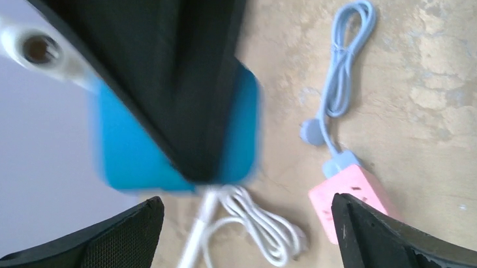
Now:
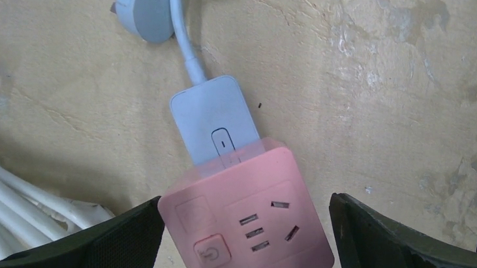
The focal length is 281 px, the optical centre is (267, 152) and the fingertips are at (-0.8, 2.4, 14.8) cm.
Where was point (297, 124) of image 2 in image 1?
[397, 170]
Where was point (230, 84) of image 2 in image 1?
[348, 153]
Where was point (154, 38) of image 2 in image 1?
[316, 143]
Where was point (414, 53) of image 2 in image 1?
[473, 110]
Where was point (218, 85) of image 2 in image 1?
[343, 155]
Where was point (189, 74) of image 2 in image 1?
[331, 154]
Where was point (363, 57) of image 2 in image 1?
[433, 123]
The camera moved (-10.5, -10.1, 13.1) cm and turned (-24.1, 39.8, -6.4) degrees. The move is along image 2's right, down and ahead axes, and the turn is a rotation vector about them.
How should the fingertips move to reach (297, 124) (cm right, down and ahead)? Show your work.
Match in image 1: (397, 170)
Lens distortion: small
With the camera's turn undone = (397, 170) rotated by (24.1, -39.8, 6.4) degrees = (195, 48)
Shift in x = 195 - 297 = -102 px
Pixels from centre = 195 - 267 = -72 px
Depth = (focal length * move right - pixels from centre * move ahead) / shift = (281 * (-10.5) - (-72) * 13.1) / (-102) = (-2950.5 - (-943.2)) / (-102) = -2007.3 / (-102) = 19.7 cm
Right of the camera = (x - centre x) * depth / focal length = (297 - 267) * 19.7 / 281 = 2.1 cm
Down from the camera = (y - centre y) * depth / focal length = (124 - 152) * 19.7 / 281 = -2.0 cm
From the fingertips = (right, down, depth) - fingertips = (2.1, -2.0, 19.7) - (-0.8, 2.4, 14.8) = (2.9, -4.4, 4.9) cm
Between the fingers? no
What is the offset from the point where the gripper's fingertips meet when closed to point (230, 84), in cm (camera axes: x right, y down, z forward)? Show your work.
Match in image 1: (348, 153)
Lens distortion: small
With the camera's turn undone = (348, 153) rotated by (24.1, -39.8, 6.4) degrees = (146, 17)
Shift in x = 146 - 230 = -84 px
Pixels from centre = 146 - 267 = -121 px
Depth = (focal length * move right - pixels from centre * move ahead) / shift = (281 * (-10.5) - (-121) * 13.1) / (-84) = (-2950.5 - (-1585.1)) / (-84) = -1365.4 / (-84) = 16.3 cm
Right of the camera = (x - centre x) * depth / focal length = (230 - 267) * 16.3 / 281 = -2.1 cm
Down from the camera = (y - centre y) * depth / focal length = (84 - 152) * 16.3 / 281 = -3.9 cm
From the fingertips = (right, down, depth) - fingertips = (-2.1, -3.9, 16.3) - (-0.8, 2.4, 14.8) = (-1.3, -6.3, 1.5) cm
Between the fingers? no
